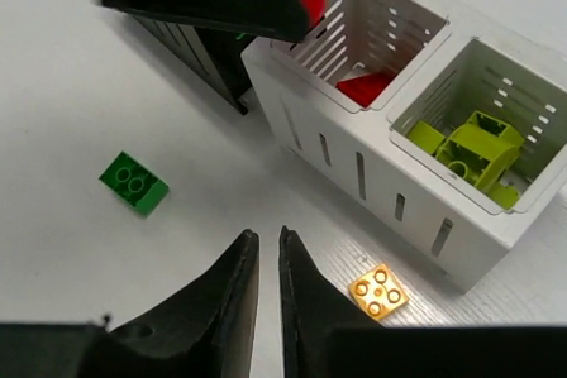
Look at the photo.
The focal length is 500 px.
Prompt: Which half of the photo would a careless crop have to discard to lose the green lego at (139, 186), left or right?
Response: left

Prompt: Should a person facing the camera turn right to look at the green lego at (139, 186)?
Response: yes

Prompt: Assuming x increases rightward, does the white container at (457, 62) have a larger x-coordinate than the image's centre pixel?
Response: yes

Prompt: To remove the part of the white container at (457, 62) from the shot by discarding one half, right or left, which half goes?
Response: right

